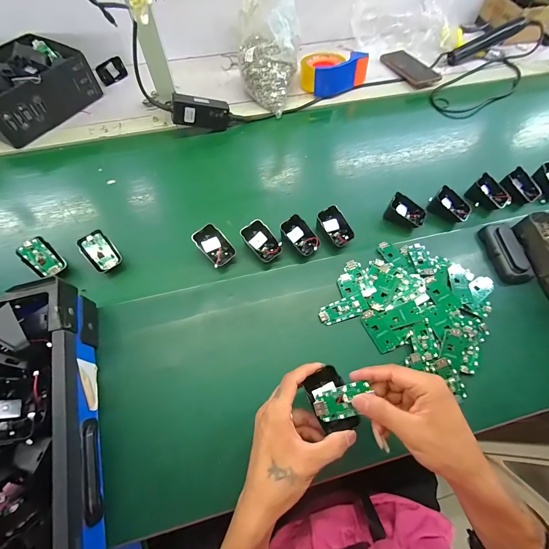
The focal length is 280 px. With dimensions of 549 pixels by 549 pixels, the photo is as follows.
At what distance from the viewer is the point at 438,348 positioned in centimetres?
41.1

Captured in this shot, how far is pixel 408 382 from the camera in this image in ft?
0.926

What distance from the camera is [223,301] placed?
0.436m

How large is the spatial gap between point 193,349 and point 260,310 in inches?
4.51

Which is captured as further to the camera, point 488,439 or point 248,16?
point 488,439

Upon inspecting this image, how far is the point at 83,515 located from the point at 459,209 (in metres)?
0.700

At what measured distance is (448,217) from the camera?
1.722 ft

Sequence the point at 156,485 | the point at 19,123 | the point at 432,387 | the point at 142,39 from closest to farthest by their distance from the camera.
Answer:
the point at 432,387, the point at 156,485, the point at 142,39, the point at 19,123

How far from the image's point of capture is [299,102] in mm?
689

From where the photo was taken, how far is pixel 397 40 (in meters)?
0.797

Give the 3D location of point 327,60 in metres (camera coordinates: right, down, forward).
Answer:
(0.131, -0.525, 0.698)

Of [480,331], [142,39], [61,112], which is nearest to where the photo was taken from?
[480,331]

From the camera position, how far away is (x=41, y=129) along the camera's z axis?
61.6 centimetres

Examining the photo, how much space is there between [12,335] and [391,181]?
0.655m

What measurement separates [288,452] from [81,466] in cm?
22.8

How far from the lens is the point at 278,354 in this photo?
1.412ft

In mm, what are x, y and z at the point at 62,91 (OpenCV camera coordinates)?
(-460, -397, 617)

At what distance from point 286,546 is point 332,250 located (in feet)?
1.508

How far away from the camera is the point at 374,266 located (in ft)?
1.573

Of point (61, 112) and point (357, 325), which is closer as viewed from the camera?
point (357, 325)

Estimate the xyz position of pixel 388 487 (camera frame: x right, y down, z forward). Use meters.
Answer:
(0.192, 0.360, 0.480)

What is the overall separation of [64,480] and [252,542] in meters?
0.195

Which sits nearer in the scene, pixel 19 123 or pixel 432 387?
pixel 432 387
